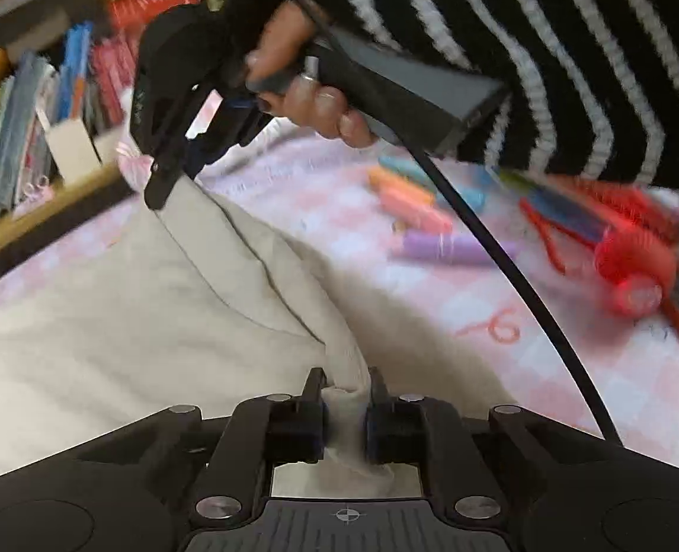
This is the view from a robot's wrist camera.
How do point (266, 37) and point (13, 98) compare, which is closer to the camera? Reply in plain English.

When point (266, 37) and point (13, 98) are compared by distance to the camera, the closer is point (266, 37).

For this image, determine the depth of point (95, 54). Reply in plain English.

The depth of point (95, 54) is 0.451 m.

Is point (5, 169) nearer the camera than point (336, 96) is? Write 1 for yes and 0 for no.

0

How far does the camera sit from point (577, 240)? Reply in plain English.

Judging by eye, point (577, 240) is 0.276 m from the camera.

